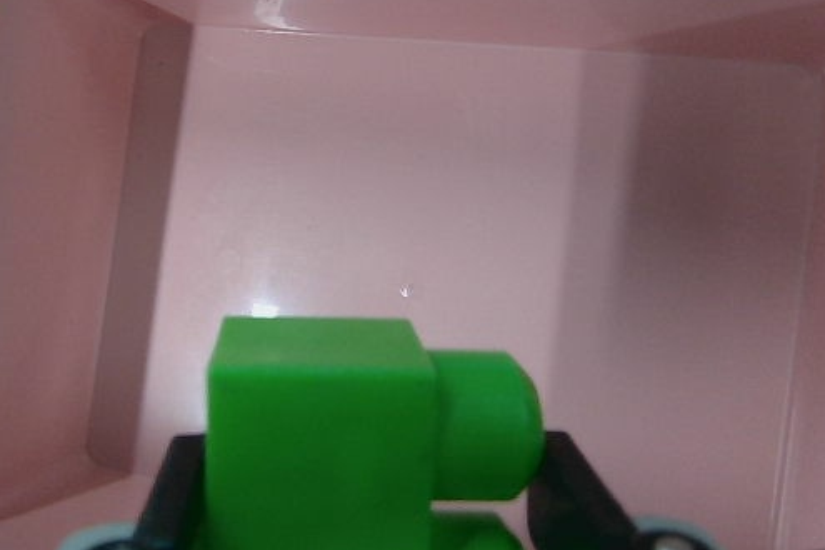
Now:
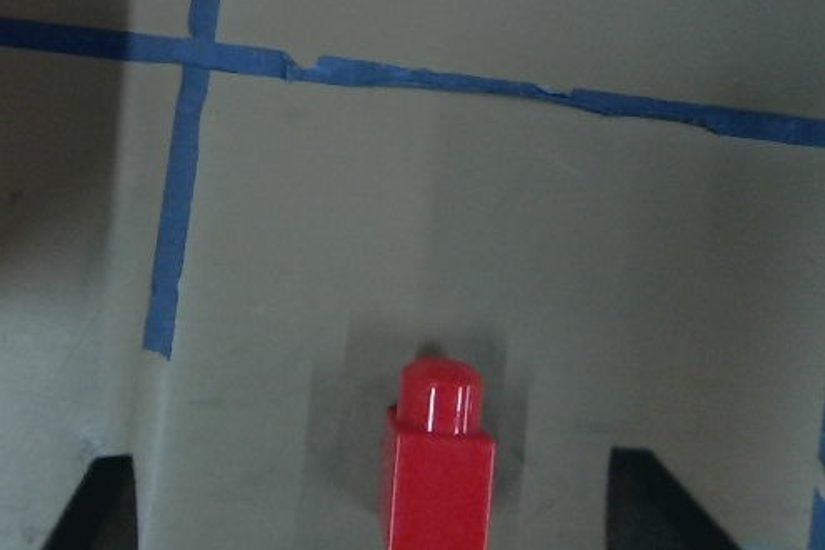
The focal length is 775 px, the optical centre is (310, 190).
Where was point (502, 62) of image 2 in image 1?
out of view
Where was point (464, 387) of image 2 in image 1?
out of view
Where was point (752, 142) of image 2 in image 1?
out of view
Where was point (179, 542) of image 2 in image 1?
out of view
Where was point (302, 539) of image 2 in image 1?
out of view
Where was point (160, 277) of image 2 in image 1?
out of view
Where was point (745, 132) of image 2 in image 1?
out of view
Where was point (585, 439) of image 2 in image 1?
out of view
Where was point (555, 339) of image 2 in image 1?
out of view
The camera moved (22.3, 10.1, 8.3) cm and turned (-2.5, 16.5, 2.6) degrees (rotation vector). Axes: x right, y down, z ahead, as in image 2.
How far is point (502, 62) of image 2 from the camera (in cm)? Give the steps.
Same point in image 1: out of view, so can't triangulate
Depth ≈ 26.9 cm
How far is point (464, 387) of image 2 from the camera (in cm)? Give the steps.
Same point in image 1: out of view, so can't triangulate
Depth ≈ 24.4 cm
